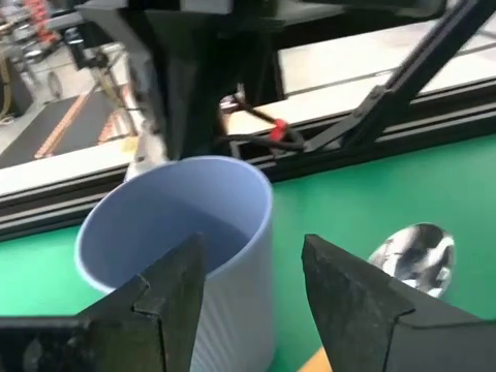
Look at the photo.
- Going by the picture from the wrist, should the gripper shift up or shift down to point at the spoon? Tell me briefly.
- Down, in the image.
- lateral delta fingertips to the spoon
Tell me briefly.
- Looks like 4 in right.
